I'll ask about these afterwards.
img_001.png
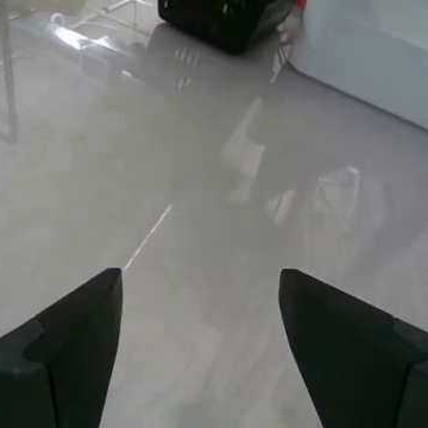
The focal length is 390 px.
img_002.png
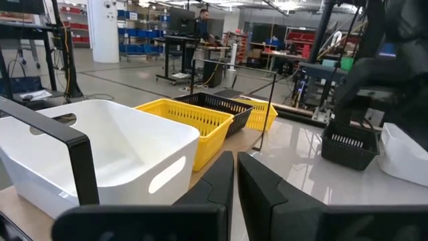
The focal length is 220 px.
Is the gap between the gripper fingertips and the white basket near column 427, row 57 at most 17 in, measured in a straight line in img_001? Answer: Yes
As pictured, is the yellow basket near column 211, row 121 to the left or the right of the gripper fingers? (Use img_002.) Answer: Left
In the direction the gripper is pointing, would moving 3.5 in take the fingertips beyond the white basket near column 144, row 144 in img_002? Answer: No
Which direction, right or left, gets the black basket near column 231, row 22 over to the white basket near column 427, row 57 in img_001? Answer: Right
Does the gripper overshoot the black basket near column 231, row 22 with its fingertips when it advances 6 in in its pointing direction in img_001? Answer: No
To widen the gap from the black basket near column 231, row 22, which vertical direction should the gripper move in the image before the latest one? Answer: Down
